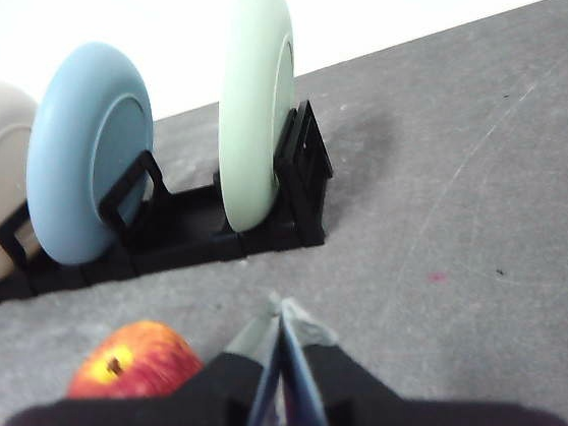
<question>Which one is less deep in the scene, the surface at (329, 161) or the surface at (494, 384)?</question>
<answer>The surface at (494, 384).</answer>
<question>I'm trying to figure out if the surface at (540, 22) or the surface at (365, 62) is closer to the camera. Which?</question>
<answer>The surface at (540, 22).</answer>
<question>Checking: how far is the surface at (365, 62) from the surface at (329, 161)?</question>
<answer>0.313 m.</answer>
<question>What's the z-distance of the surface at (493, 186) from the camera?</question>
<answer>0.350 m.</answer>
